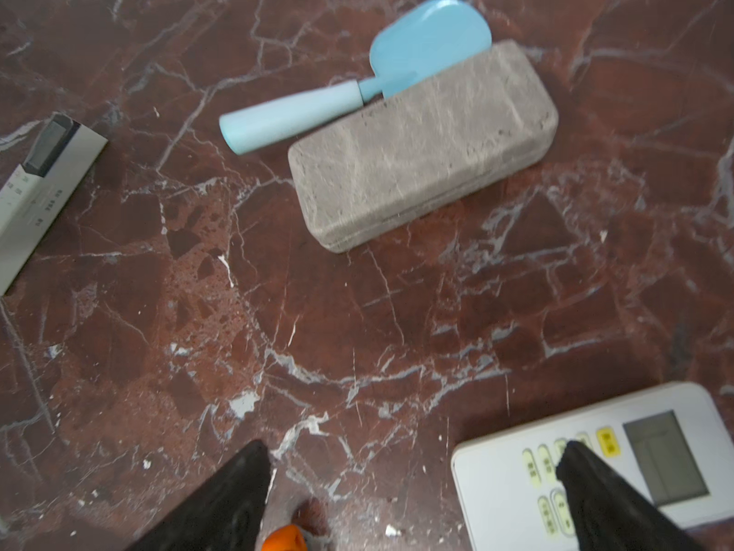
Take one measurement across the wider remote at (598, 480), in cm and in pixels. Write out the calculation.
Physical span ≈ 13.5 cm
Edges: (465, 519), (732, 441)
Span in the image = √((732 - 465)² + (519 - 441)²) = 278 px
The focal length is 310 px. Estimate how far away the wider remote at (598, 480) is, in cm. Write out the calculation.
Distance = focal length · physical span / span in the image = 310 · 13.5 / 278 = 15.1 cm
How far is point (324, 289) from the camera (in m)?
0.215
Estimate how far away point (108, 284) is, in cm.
24.9
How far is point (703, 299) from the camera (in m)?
0.175
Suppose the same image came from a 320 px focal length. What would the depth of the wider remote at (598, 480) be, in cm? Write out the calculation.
Distance = focal length · physical span / span in the image = 320 · 13.5 / 278 = 15.5 cm
